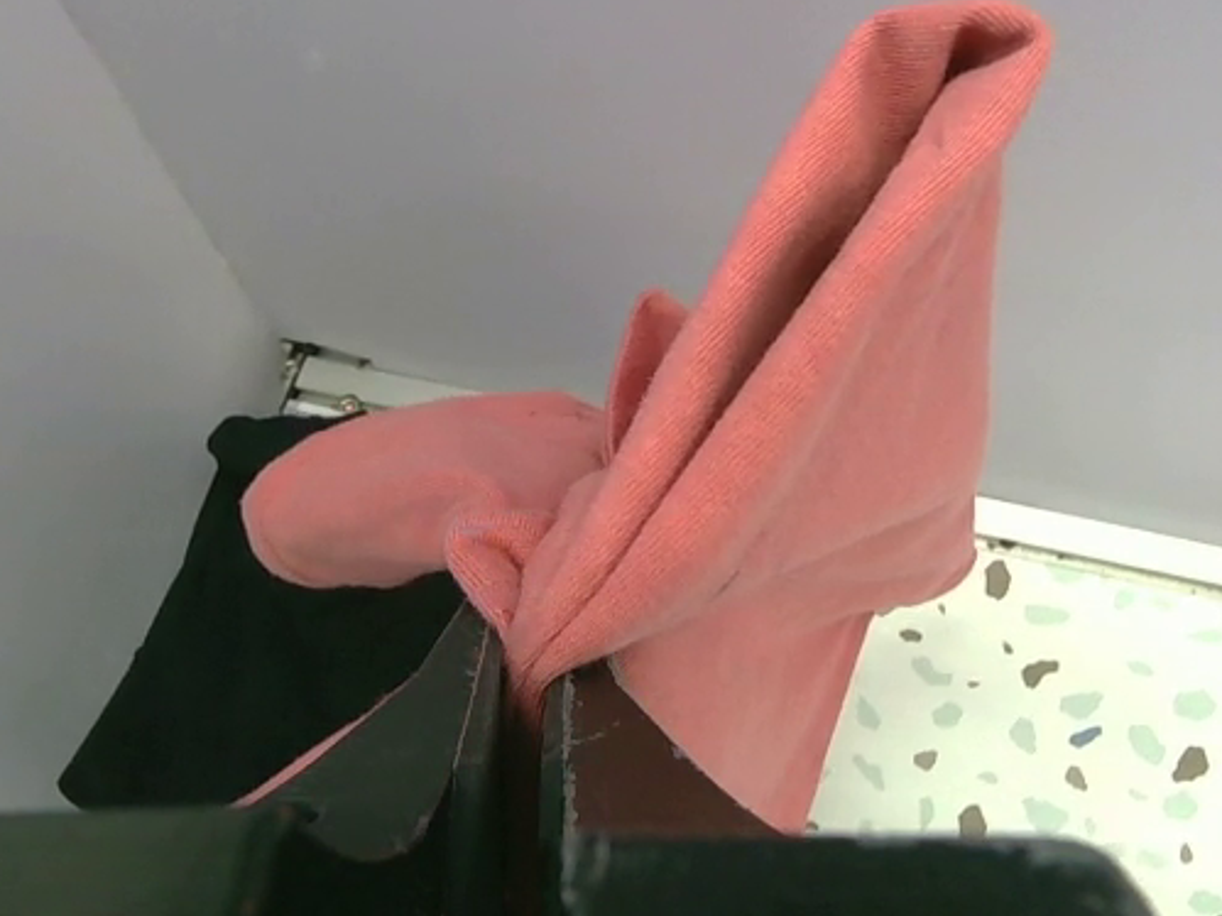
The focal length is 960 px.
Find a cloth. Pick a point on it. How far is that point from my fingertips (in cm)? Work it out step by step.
Where the fingertips would meet: at (533, 616), depth: about 14.8 cm
Cloth: at (770, 486), depth: about 10.5 cm
Forward = object depth - fingertip depth = 10.5 - 14.8 = -4.3 cm
Right of the fingertips: about 2.8 cm
Down from the fingertips: about -2.1 cm
Distance = sqrt(forward^2 + right^2 + down^2) = sqrt((-4.3)^2 + 2.8^2 + (-2.1)^2) = 5.5 cm
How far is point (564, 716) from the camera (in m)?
0.094
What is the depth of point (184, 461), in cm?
49.9
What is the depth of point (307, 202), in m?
0.428
